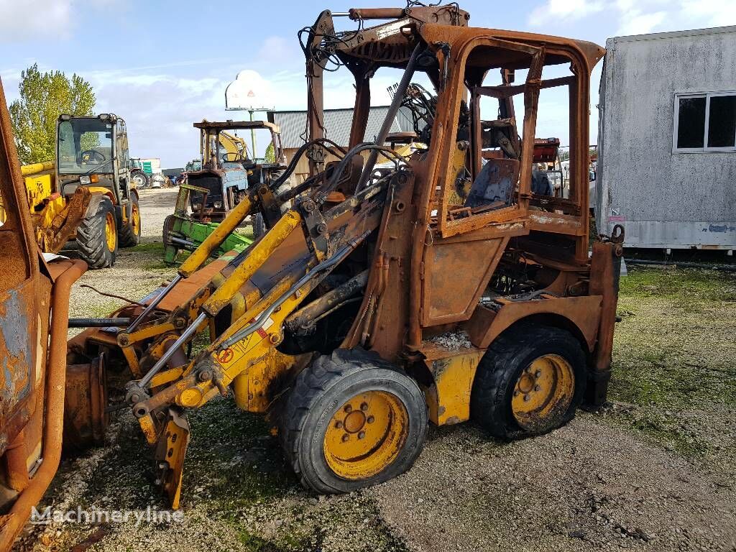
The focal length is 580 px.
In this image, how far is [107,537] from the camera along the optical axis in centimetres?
304

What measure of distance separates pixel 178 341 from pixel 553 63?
123 inches

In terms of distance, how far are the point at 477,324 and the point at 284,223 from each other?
1423 mm

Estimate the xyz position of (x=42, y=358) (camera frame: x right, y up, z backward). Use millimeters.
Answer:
(-1441, -364, -2555)

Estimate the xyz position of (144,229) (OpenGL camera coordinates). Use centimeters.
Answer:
(-651, 135, -1686)

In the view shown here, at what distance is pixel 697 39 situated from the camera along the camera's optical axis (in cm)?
868

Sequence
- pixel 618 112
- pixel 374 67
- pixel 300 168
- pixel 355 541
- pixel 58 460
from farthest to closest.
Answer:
pixel 300 168 → pixel 618 112 → pixel 374 67 → pixel 355 541 → pixel 58 460

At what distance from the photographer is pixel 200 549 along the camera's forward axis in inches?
116

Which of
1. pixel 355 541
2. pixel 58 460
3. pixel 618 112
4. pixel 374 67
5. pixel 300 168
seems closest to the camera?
pixel 58 460

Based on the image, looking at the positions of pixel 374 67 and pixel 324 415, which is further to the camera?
pixel 374 67

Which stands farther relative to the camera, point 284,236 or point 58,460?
point 284,236

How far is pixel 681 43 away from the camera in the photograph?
8.79m

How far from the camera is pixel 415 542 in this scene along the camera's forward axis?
9.76 feet

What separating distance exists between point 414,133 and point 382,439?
567 centimetres

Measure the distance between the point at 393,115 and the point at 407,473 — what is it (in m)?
2.49

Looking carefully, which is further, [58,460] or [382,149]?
[382,149]

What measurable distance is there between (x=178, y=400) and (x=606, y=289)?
9.68 feet

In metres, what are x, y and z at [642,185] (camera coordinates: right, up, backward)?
(4.38, 1.44, -9.23)

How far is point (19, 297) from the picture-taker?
7.68ft

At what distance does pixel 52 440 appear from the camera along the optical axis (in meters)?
2.47

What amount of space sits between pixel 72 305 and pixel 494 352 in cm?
631

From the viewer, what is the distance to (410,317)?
11.7 feet

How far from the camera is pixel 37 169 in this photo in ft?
37.1
